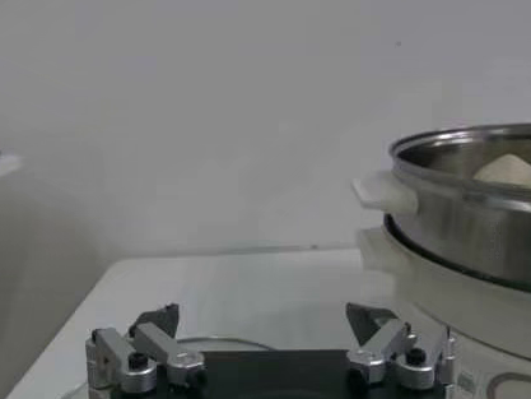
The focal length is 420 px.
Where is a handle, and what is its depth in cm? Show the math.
Location: (383, 193)
Edges: (354, 192), (414, 192)
Span in the image = 414 - 354 = 60 px
Physical span ≈ 5.1 cm
Distance = focal length · physical span / span in the image = 420 · 5.1 / 60 = 35.7 cm
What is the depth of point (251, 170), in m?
0.69
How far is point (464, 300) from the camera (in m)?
0.32
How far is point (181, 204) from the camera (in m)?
0.72
